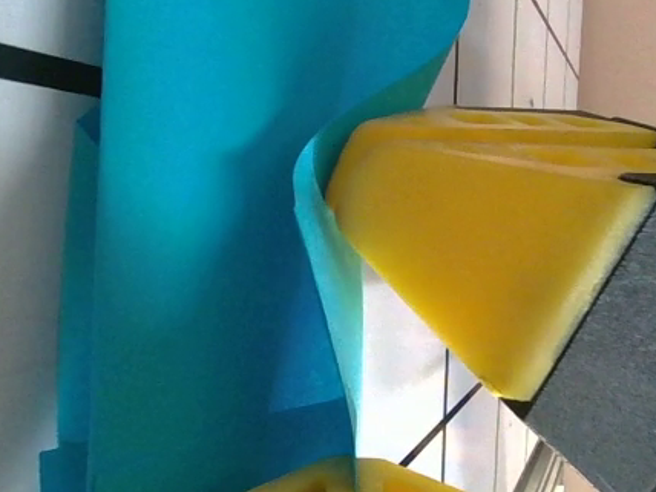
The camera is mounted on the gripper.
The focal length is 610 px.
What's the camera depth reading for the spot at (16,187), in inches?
2.8 inches
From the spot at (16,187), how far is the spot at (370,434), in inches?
4.9 inches
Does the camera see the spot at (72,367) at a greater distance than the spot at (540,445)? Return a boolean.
False
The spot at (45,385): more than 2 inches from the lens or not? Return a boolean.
True
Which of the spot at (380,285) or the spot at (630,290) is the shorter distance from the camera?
The spot at (630,290)
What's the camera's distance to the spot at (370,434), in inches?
6.7 inches
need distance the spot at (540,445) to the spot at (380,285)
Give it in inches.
15.1 inches
